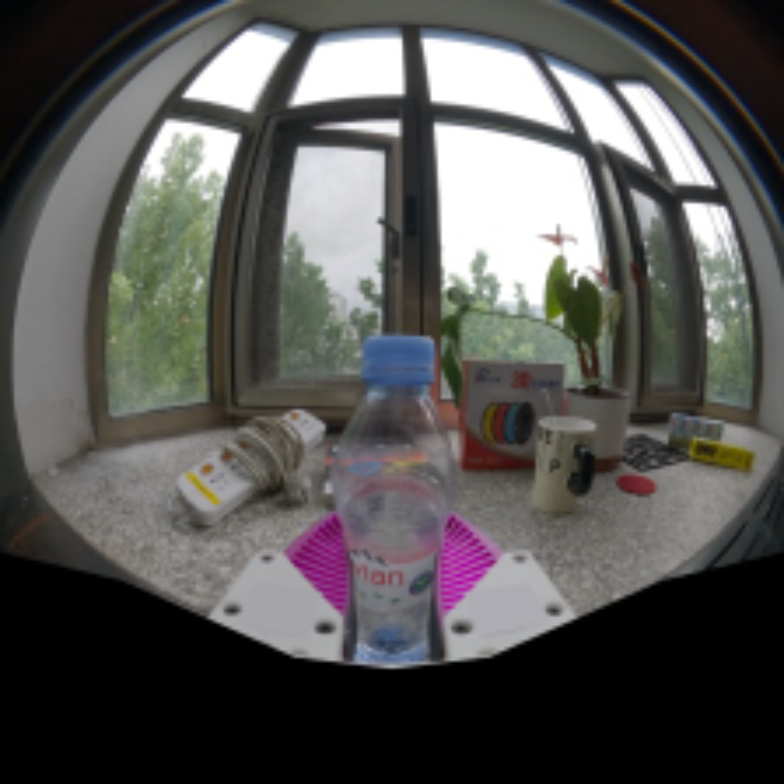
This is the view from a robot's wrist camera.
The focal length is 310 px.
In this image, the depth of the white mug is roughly 35 cm.
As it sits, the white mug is 13 cm tall.
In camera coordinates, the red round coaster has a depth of 40 cm.
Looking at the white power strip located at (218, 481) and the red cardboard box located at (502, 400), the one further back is the red cardboard box.
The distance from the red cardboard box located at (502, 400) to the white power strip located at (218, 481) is 50 cm.
